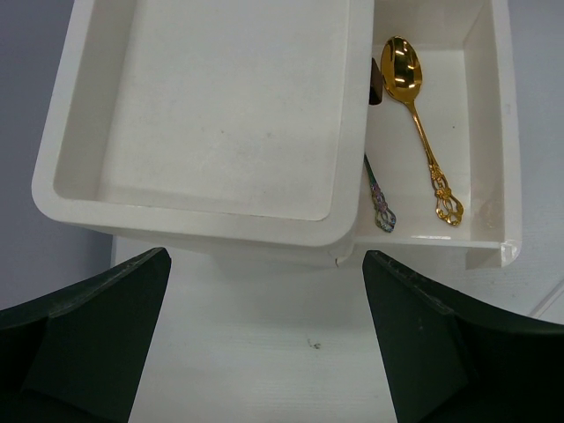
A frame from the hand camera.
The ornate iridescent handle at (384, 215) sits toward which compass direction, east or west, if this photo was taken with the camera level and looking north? east
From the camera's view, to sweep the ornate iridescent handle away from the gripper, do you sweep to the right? yes
